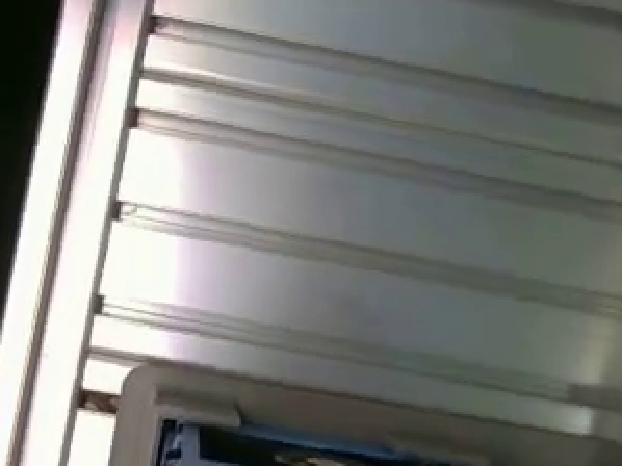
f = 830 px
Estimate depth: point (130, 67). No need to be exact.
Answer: It's roughly 13in from the lens.
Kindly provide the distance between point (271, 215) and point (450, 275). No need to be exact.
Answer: Somewhere around 3in.
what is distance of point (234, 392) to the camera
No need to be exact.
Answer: The camera is 13in from point (234, 392).
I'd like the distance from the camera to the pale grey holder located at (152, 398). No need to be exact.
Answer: It's roughly 13in from the lens.
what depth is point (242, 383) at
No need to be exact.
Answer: 13in or so.
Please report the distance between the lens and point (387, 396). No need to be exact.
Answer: It's 14in away.
